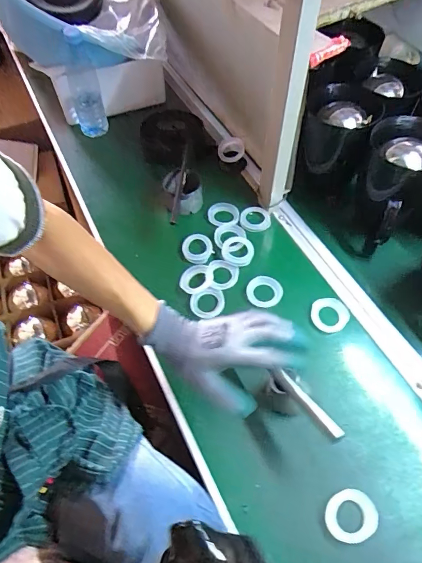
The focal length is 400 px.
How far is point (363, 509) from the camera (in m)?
0.49
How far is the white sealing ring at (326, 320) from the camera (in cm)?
65.8
